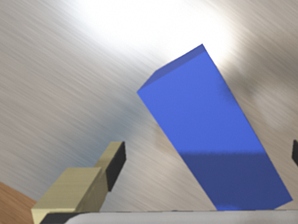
Looking at this photo, is the block at (213, 134) or the surface at (34, 191) farther from where the picture was taken?
=> surface at (34, 191)
What is the distance between the camera and the surface at (97, 158), in centimetres?
=> 23.9
From this vantage point, how far off is the surface at (265, 1), in centimetres?
=> 15.5
For the surface at (128, 77) and the surface at (205, 21), whose distance to the camera is larger?
=> surface at (128, 77)
Figure out whether the surface at (118, 22) or the surface at (6, 114) is nearer the camera.
=> surface at (118, 22)
distance the block at (213, 134) and the surface at (118, 22)
[centimetres]
=> 12.0
The surface at (205, 21) from the surface at (128, 77), distance, in centimetres?
=> 8.2
Tell me the distance between the surface at (6, 114) and the surface at (34, 191). [centimetres]
=> 8.2
